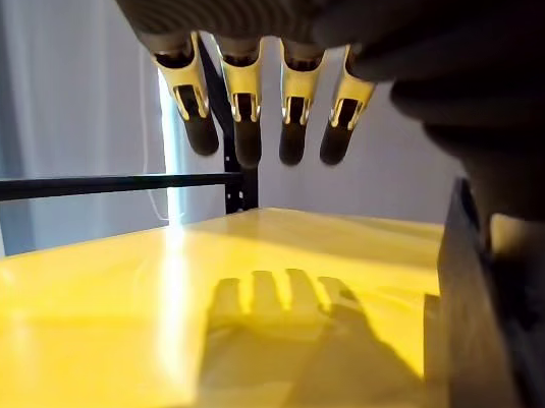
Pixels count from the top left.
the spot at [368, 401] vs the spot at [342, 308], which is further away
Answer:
The spot at [342, 308].
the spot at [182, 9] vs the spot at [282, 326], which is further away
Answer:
The spot at [282, 326].
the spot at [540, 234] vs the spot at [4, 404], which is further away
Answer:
The spot at [4, 404].
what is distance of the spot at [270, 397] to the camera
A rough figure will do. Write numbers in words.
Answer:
Ninety-six millimetres.
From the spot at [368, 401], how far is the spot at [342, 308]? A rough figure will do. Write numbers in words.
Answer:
Fifty-six millimetres.
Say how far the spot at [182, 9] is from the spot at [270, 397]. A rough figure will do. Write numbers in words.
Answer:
One hundred seven millimetres.
